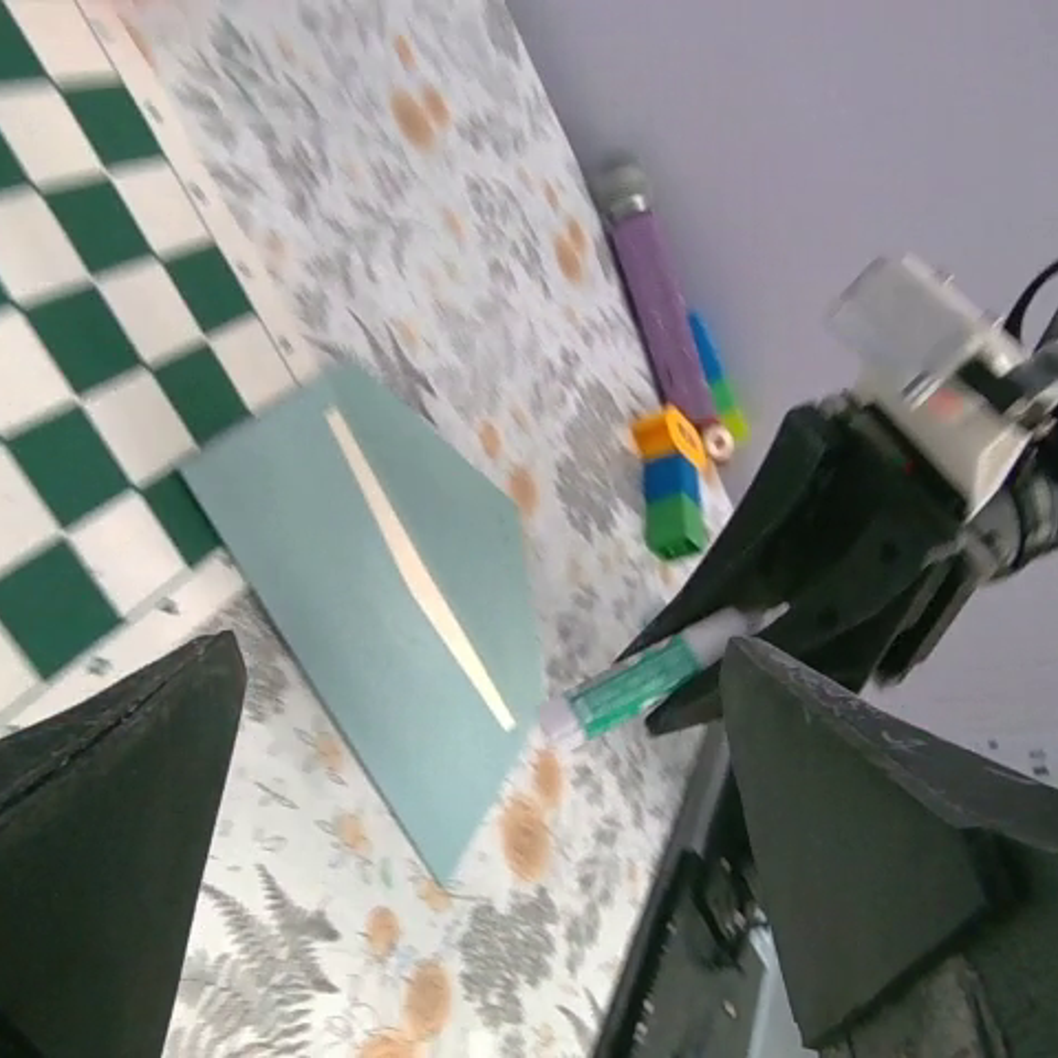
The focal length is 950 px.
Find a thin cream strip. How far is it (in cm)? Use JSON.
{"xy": [419, 578], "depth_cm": 47.1}
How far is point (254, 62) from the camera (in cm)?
47.7
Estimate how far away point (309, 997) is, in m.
0.351
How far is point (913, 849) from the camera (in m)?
0.081
